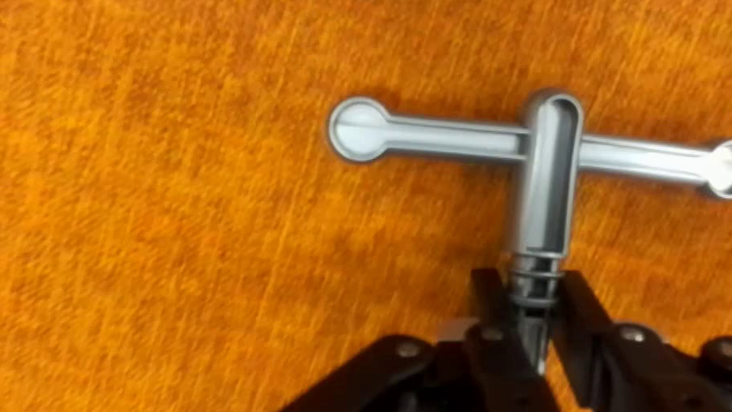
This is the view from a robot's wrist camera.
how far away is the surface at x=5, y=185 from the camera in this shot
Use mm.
About 166 millimeters from the camera.
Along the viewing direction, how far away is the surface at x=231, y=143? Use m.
0.162 meters, roughly.
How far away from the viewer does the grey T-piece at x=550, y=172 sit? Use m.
The camera is 0.144 meters from the grey T-piece at x=550, y=172.
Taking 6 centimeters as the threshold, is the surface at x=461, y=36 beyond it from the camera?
yes
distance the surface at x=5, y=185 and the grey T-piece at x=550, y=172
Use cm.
Best guess: 14.1 centimeters.
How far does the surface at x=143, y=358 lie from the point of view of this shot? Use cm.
It's 17.2 centimeters away.
